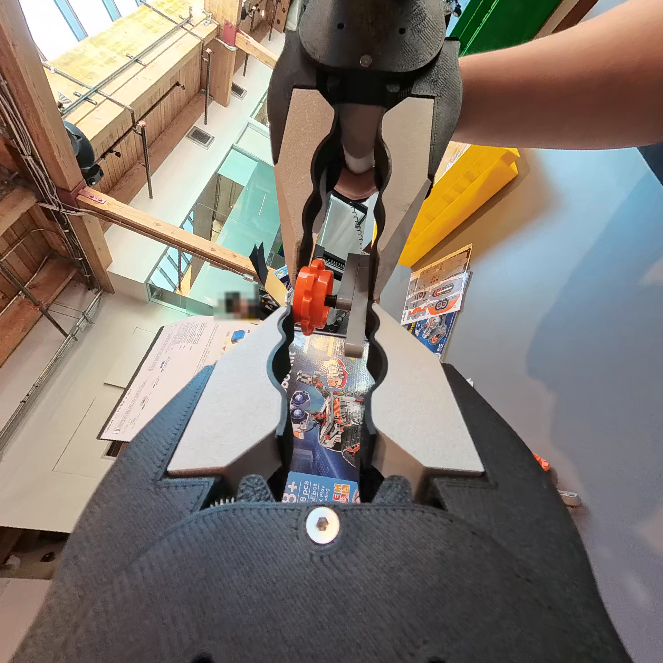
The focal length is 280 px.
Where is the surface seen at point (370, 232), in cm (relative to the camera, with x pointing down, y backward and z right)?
(-36.9, -104.2, 14.6)

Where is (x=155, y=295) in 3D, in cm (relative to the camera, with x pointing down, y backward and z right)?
(-57.8, -441.6, -279.9)

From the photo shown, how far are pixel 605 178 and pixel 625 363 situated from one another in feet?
0.738

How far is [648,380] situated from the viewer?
0.232m

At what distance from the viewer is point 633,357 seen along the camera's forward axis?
0.244m

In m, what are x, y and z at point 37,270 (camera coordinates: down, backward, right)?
(-0.756, -3.449, -3.642)

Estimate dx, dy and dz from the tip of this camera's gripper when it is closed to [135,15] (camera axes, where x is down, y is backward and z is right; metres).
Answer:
(-4.705, -4.004, -2.928)

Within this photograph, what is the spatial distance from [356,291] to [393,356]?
56 mm

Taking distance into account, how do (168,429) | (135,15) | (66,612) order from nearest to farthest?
(66,612)
(168,429)
(135,15)

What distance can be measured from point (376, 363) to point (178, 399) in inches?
2.55

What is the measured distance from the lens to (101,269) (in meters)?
3.781

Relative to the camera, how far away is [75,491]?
334.6 cm

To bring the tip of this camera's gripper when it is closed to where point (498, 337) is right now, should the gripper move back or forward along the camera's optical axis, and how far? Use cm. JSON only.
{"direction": "forward", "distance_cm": 22.2}

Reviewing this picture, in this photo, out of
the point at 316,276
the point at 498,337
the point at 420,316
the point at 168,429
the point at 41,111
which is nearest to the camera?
the point at 168,429

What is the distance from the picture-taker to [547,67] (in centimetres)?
19.6

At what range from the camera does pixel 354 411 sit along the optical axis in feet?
1.569

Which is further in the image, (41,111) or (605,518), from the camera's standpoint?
(41,111)

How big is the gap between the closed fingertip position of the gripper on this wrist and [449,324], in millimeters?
371

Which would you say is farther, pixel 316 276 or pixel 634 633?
pixel 634 633

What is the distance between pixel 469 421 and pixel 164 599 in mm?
71

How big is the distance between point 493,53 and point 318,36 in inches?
6.00

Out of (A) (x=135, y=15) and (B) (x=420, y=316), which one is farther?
(A) (x=135, y=15)

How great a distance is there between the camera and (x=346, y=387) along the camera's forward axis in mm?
499

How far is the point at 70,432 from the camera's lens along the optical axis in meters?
3.511

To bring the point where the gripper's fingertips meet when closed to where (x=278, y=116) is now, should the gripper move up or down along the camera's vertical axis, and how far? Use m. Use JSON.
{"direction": "up", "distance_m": 0.096}

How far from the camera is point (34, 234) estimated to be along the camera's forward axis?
319.0cm

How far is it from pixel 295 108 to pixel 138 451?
164 mm
